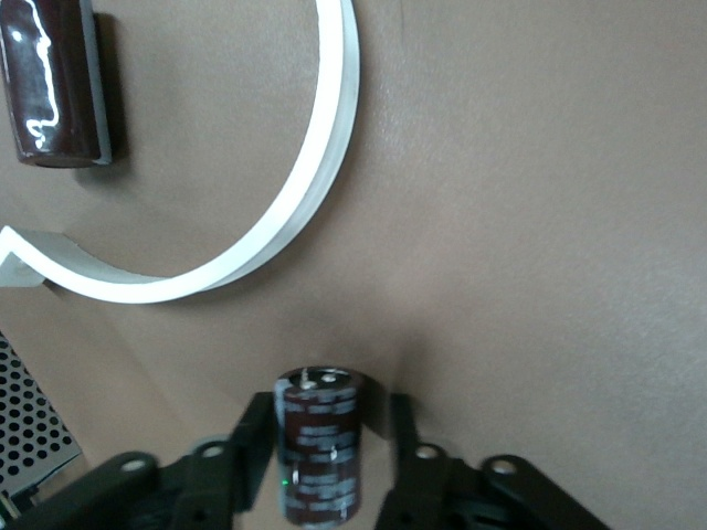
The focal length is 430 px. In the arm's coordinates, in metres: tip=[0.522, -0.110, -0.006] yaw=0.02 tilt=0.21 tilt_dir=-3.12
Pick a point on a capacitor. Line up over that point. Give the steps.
Capacitor: pixel (318, 446)
Where the gripper would land: (330, 431)
Offset right in the picture: about 0.004 m
Offset up in the picture: about 0.009 m, ignoring height (the point only appears below the landing spot because of the viewpoint)
Picture right, in the arm's axes = (cos(yaw), sin(yaw)) = (cos(0.02), sin(0.02)) = (1.000, 0.020)
Picture up, in the arm's axes = (-sin(yaw), cos(yaw)) = (-0.020, 1.000)
Move = offset right * picture right + offset up * picture up = 0.004 * (1.000, 0.020) + 0.009 * (-0.020, 1.000) = (0.004, 0.009) m
Goal = tip + move = (0.522, -0.110) + (0.004, 0.009) = (0.526, -0.101) m
Length of the move = sqrt(0.004^2 + 0.009^2) = 0.010 m
Lined up to begin with (within 0.02 m)? 0.010 < 0.02, so yes
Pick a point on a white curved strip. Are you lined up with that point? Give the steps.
White curved strip: pixel (276, 237)
Where the gripper would land: (330, 431)
Offset right in the picture: about -0.010 m
Offset up in the picture: about 0.075 m
Picture right, in the arm's axes = (cos(yaw), sin(yaw)) = (cos(0.02), sin(0.02)) = (1.000, 0.020)
Picture up, in the arm's axes = (-sin(yaw), cos(yaw)) = (-0.020, 1.000)
Move = offset right * picture right + offset up * picture up = -0.010 * (1.000, 0.020) + 0.075 * (-0.020, 1.000) = (-0.011, 0.075) m
Goal = tip + move = (0.522, -0.110) + (-0.011, 0.075) = (0.511, -0.035) m
Length of the move = sqrt((-0.011)^2 + 0.075^2) = 0.076 m
Lined up (within 0.02 m)? 0.076 >= 0.02, so no
